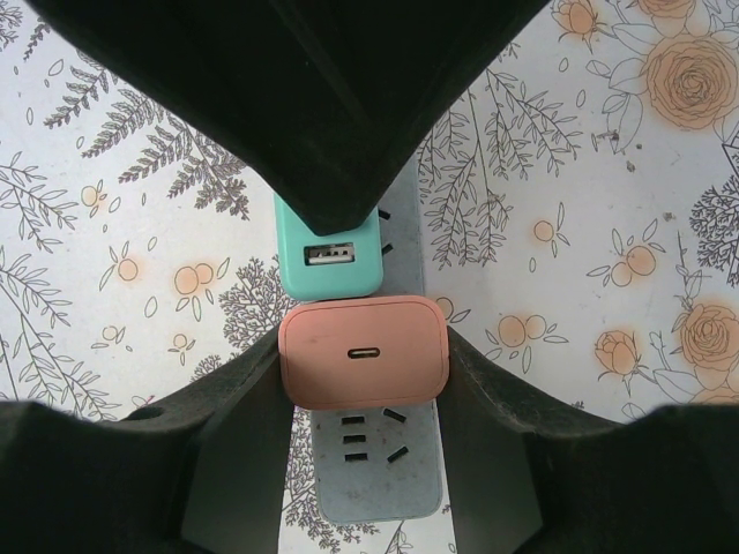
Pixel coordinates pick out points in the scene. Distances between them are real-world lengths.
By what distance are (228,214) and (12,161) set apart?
3.58 inches

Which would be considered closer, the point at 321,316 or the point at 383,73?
the point at 383,73

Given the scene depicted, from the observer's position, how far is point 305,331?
11.3cm

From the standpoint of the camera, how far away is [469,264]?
0.185 meters

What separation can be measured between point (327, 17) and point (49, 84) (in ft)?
0.597

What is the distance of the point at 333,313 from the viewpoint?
0.371 feet

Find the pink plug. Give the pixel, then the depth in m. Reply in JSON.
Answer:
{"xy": [364, 352], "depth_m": 0.114}

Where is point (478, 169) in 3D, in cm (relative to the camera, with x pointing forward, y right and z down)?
(18.6, 4.4, -4.4)

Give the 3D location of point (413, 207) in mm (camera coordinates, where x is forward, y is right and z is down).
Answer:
(157, 15, -24)

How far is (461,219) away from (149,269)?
128 millimetres

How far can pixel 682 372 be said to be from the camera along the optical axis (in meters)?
0.185

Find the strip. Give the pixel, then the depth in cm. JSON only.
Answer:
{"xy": [375, 462], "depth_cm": 15.6}

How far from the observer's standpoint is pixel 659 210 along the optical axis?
187 mm

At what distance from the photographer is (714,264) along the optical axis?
18.6 centimetres

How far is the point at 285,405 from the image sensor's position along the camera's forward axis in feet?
0.395

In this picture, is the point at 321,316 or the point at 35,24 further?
the point at 35,24

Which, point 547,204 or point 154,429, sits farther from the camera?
point 547,204

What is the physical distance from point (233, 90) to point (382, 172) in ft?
0.104

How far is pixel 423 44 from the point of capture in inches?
2.57
